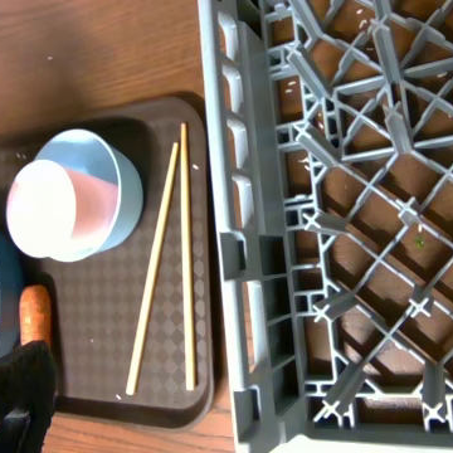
[request] The gripper tips — how far from the carrot located at <35, 300>, in centimetres? A rough figure will do. Digits only.
[reply] 40
[request] Estimate the distance between the fingertips and the light-blue cup located at <77, 149>. [centimetres] A rough figure will do. Digits only.
[reply] 35
